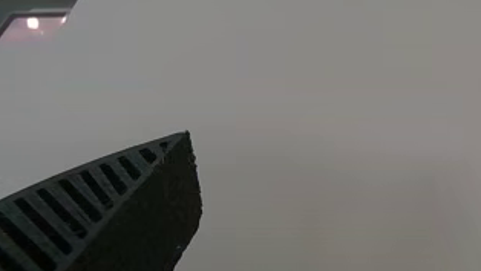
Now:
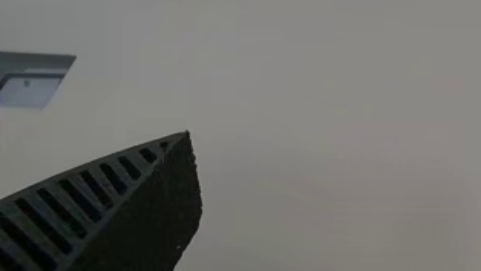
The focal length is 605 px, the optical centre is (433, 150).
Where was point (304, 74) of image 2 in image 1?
[313, 5]
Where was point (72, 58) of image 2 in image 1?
out of view
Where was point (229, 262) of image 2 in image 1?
[242, 190]
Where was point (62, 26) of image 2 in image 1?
out of view
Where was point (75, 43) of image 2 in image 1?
out of view
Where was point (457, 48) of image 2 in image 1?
out of view
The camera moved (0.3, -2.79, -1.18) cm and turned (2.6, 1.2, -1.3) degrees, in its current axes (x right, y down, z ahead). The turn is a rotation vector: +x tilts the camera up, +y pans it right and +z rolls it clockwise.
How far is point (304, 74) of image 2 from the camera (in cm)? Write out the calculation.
Match in image 1: (313, 5)
Lens distortion: small
With the camera's turn undone = (313, 5) rotated by (-2.6, -1.2, 1.3) degrees = (304, 30)
Disparity in y = 30 - 74 = -44 px
Pixels from centre = 30 - 150 = -120 px
Depth = (focal length × move down - pixels from centre × move ahead) / disparity = (605 × (-2.79) - (-120) × (-1.18)) / (-44) = (-1687.95 - 141.6) / (-44) = -1829.55 / (-44) = 41.6 cm
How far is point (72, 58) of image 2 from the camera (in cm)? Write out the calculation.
Match in image 1: out of view, so can't triangulate
Depth ≈ 41.8 cm
